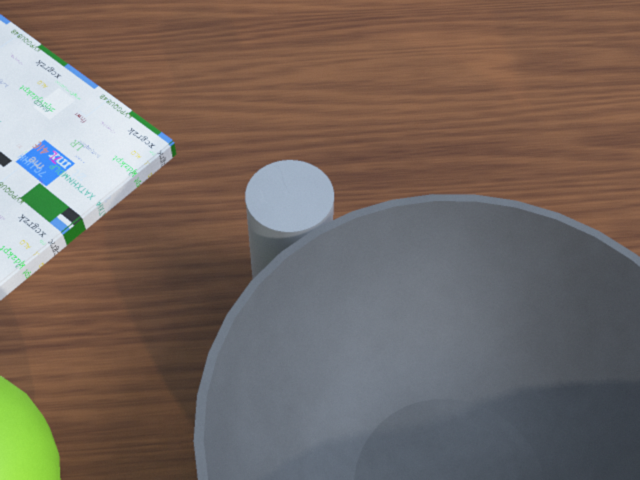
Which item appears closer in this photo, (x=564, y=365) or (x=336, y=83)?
(x=564, y=365)

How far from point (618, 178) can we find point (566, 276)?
9.9cm

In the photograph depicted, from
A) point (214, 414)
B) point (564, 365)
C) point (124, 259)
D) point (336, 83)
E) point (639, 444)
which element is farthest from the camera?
point (336, 83)

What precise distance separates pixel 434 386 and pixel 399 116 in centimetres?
13.8

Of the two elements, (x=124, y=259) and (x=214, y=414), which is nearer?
(x=214, y=414)

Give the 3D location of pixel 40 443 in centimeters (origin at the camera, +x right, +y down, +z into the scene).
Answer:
(-8.9, 6.5, 31.7)

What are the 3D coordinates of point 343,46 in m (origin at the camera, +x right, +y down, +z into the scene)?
(0.011, -0.094, 0.483)

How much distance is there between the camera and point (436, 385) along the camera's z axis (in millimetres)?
379

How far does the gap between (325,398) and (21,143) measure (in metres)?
0.180

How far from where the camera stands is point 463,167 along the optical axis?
0.443 meters

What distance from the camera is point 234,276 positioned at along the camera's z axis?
0.411m

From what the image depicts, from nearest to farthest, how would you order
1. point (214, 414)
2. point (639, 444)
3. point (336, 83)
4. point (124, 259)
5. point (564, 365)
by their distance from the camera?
1. point (214, 414)
2. point (639, 444)
3. point (564, 365)
4. point (124, 259)
5. point (336, 83)

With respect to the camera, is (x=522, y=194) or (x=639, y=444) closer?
(x=639, y=444)

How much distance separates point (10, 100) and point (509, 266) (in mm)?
236

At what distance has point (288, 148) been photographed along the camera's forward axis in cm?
44.8

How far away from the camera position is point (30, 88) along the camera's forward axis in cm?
45.4

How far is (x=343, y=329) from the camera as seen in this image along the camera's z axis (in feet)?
1.216

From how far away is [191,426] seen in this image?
1.229 feet

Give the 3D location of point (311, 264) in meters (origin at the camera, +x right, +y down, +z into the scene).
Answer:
(-0.003, 0.009, 0.351)

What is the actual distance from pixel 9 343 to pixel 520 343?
19.9 cm

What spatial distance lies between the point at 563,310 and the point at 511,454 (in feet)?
0.184

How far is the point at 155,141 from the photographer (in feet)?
1.437

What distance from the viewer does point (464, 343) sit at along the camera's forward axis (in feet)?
1.249
